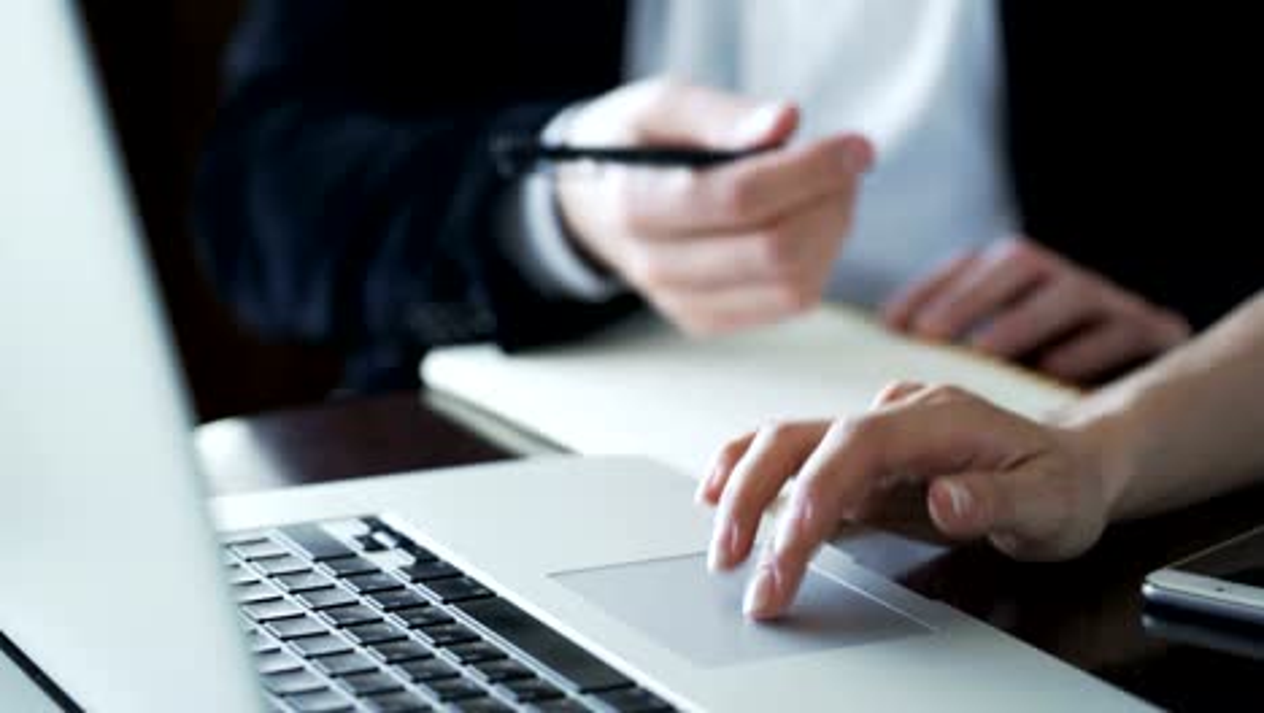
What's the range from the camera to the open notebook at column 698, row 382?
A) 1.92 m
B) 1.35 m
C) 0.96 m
B
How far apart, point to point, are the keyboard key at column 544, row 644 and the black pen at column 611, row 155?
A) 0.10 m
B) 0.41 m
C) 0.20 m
B
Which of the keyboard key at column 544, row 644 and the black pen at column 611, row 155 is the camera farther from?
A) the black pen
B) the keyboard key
A
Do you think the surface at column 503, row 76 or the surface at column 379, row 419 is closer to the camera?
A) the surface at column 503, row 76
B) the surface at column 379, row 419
B
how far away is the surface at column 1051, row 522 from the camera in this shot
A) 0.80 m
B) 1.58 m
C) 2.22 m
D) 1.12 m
D
